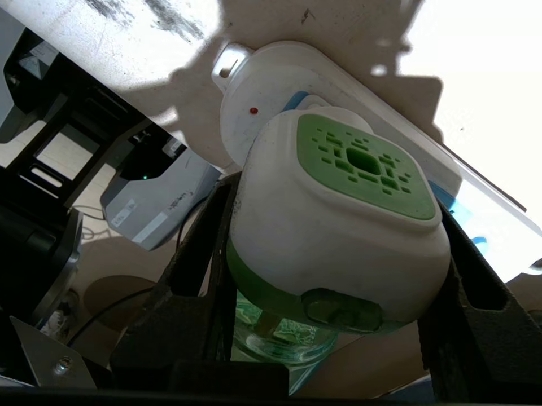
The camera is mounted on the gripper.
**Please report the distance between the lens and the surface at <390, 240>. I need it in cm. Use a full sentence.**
Seen from the camera, the surface at <390, 240> lies at a depth of 7.7 centimetres.

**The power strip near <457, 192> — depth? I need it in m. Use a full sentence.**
Along the camera's viewing axis, the power strip near <457, 192> is 0.171 metres out.

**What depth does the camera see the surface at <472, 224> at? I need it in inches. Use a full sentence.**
The camera sees the surface at <472, 224> at a depth of 7.2 inches.

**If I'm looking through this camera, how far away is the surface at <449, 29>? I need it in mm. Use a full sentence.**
Seen from the camera, the surface at <449, 29> lies at a depth of 143 millimetres.

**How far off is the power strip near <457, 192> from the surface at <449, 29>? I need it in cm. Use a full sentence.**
The 3D distance between the surface at <449, 29> and the power strip near <457, 192> comes to 7.3 centimetres.

